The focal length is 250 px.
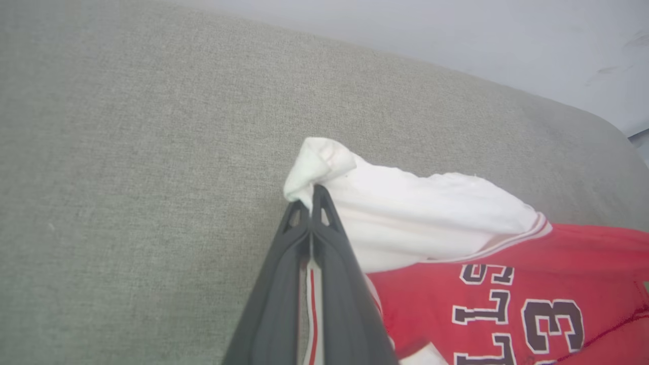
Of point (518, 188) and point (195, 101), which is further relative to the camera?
point (518, 188)

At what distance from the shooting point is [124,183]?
0.578 ft

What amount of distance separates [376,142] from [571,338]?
26.4cm

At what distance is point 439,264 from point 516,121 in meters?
0.28

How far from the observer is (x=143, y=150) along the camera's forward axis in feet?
0.62

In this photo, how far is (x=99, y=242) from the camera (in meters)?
0.16

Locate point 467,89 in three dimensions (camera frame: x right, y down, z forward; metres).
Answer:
(0.213, -0.124, 0.363)

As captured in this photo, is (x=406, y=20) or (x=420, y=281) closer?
(x=420, y=281)

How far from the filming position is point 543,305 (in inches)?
8.82

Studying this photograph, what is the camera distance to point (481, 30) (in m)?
0.49

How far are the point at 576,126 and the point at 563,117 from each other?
0.098 feet

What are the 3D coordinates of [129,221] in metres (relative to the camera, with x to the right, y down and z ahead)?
(-0.133, 0.033, 0.166)

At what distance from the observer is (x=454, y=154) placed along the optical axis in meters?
0.28

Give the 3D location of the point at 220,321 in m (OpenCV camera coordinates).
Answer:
(-0.065, 0.095, 0.155)

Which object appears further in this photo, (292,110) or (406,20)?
(406,20)

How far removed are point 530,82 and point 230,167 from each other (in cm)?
76.8

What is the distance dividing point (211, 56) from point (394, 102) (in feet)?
0.68

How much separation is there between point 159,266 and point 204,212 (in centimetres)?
4.4

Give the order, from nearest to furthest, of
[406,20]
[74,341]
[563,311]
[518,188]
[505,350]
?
1. [74,341]
2. [505,350]
3. [563,311]
4. [518,188]
5. [406,20]

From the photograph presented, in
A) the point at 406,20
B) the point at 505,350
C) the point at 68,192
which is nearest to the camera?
the point at 68,192

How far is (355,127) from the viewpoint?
0.26m

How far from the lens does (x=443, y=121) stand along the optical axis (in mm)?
301

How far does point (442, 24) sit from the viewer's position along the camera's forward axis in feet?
1.59
